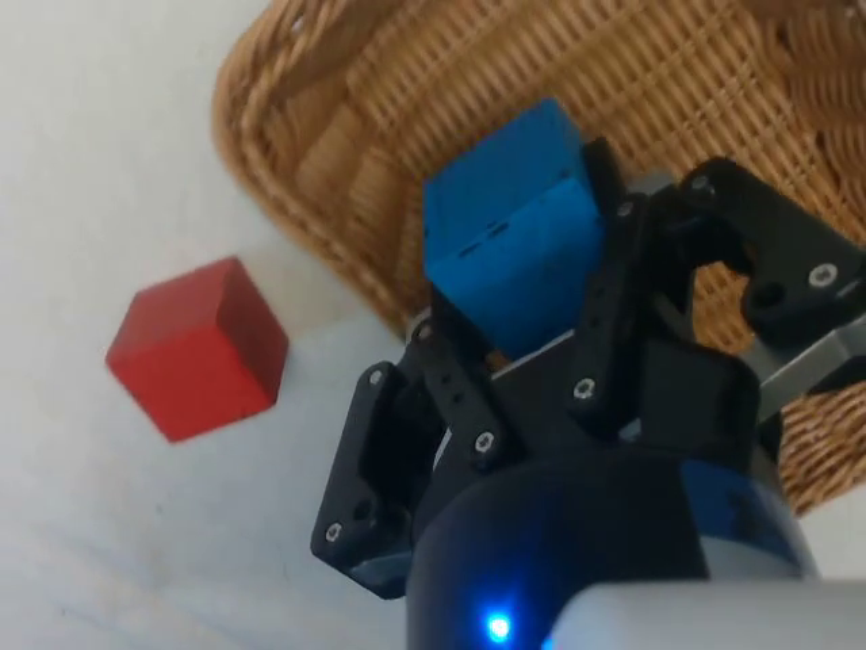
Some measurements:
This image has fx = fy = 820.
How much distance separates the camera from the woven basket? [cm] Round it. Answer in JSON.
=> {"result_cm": 30}
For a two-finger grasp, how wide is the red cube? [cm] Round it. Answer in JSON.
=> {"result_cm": 7}
